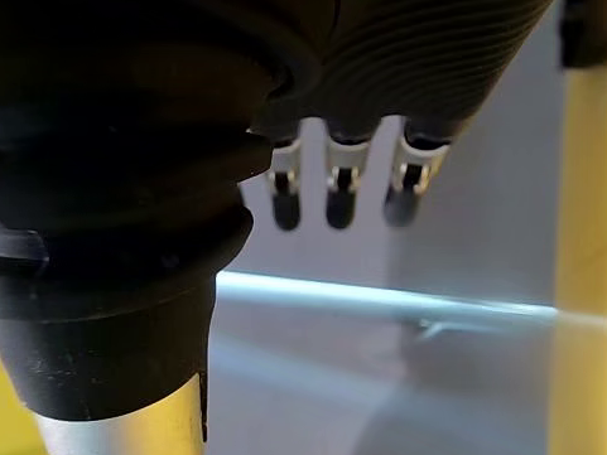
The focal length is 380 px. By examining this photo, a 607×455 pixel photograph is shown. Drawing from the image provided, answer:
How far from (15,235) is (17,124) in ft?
0.054

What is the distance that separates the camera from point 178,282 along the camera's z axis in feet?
0.200

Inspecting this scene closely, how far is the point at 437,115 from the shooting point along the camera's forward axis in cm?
9.2

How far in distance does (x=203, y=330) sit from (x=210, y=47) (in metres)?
0.053

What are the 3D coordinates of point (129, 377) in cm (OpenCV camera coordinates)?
(-3.2, 2.7, 6.6)

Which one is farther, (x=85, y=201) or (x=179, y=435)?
(x=179, y=435)

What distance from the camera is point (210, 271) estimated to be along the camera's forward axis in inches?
2.57

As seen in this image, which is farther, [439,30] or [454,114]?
[454,114]

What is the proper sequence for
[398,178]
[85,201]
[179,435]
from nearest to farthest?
[85,201] < [179,435] < [398,178]

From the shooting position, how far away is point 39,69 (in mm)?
42

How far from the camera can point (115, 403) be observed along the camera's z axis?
6.8 cm

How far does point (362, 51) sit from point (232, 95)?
0.087 feet

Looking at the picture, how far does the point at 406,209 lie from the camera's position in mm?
160

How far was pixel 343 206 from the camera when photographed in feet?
0.585

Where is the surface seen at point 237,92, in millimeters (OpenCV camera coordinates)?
(-10, -20, 59)

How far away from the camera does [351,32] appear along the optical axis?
6.6cm

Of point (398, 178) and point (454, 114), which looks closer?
point (454, 114)

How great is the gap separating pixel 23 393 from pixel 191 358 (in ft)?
0.101

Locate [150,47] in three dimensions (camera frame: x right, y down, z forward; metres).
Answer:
(-0.018, -0.021, 0.047)

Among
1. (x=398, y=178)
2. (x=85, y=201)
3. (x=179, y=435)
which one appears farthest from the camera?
(x=398, y=178)

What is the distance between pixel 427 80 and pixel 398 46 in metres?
0.013

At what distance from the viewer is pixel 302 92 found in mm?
74
